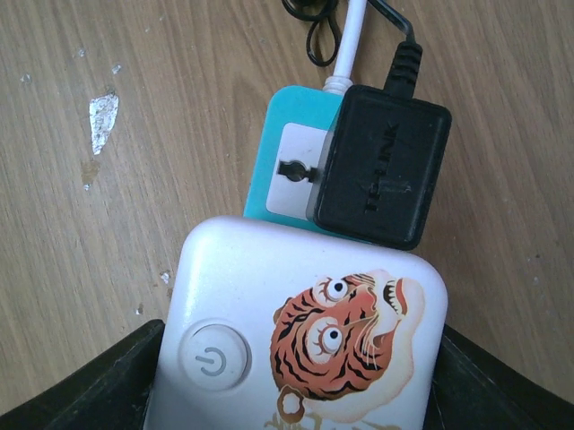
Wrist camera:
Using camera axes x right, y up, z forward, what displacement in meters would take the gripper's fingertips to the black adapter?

(0.022, 0.050, -0.014)

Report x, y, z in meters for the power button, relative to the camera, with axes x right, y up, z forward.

(-0.016, -0.029, 0.073)

